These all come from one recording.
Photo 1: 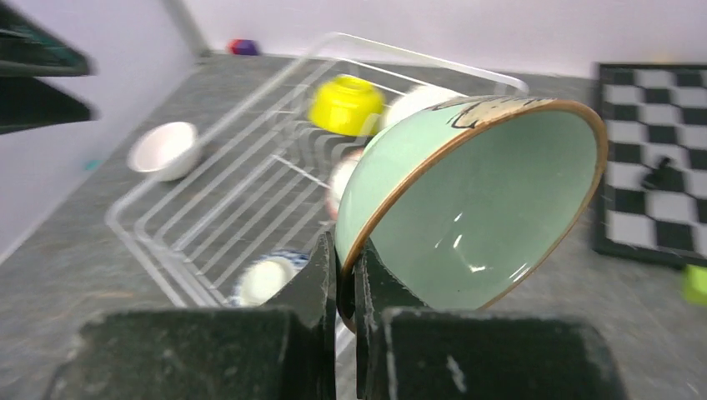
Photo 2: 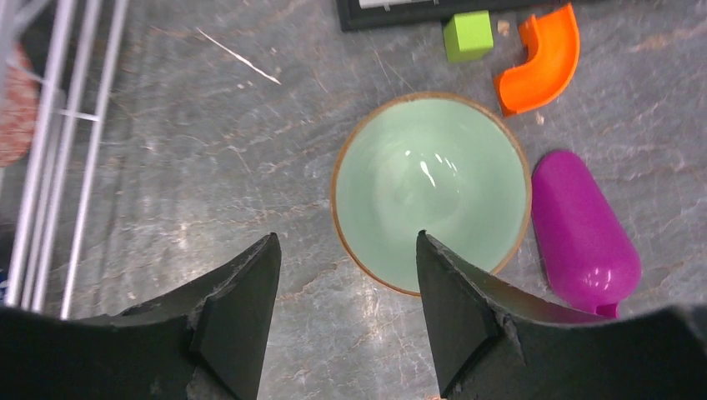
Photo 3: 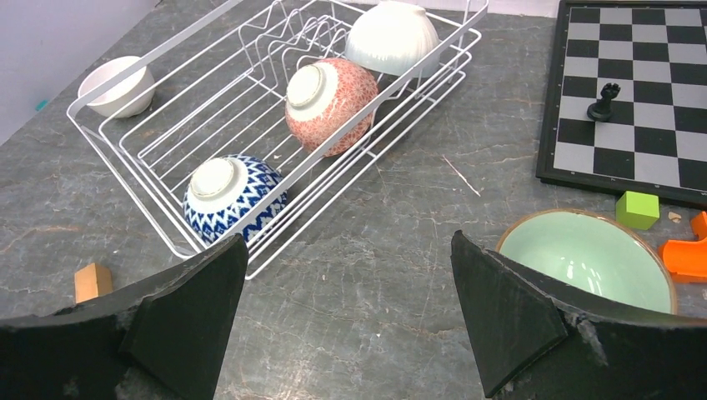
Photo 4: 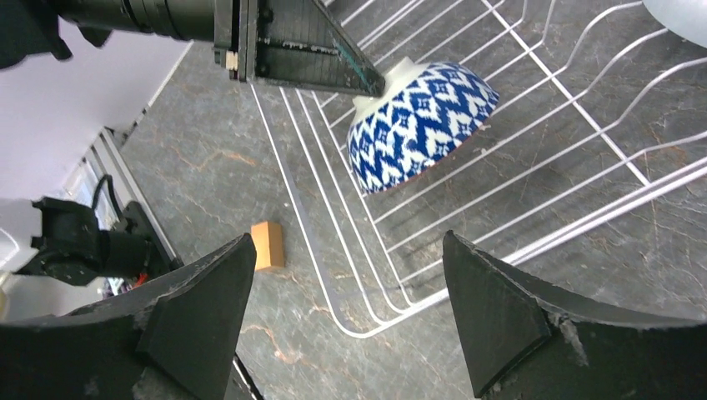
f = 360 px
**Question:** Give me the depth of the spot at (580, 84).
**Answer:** Maybe 300 millimeters.

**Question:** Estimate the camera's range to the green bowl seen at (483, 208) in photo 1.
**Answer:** I'd estimate 176 millimeters.

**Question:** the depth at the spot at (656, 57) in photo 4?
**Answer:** Somewhere near 279 millimeters.

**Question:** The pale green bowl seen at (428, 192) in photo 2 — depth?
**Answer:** Around 243 millimeters.

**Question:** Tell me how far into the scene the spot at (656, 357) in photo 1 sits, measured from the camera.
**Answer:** Depth: 314 millimeters.

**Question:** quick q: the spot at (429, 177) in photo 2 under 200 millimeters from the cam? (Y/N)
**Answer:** N

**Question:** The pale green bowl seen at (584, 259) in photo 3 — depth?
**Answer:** Close to 293 millimeters.

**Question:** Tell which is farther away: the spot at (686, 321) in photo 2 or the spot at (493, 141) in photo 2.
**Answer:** That would be the spot at (493, 141) in photo 2.

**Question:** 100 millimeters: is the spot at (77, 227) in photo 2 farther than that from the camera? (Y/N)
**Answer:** Y

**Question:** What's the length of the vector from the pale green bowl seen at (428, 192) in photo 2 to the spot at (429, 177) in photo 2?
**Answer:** approx 10 millimeters

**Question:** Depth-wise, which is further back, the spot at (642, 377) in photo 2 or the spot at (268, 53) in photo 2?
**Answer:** Probably the spot at (268, 53) in photo 2.

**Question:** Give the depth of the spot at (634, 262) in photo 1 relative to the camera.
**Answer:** 365 millimeters or so.

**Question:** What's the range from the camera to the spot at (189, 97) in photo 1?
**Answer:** The spot at (189, 97) in photo 1 sits about 752 millimeters away.

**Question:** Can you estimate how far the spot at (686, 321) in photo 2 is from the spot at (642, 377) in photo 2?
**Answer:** About 9 millimeters, straight-line.

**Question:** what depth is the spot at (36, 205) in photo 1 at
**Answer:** Somewhere near 676 millimeters.

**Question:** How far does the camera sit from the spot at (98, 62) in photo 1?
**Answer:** 712 millimeters or so.

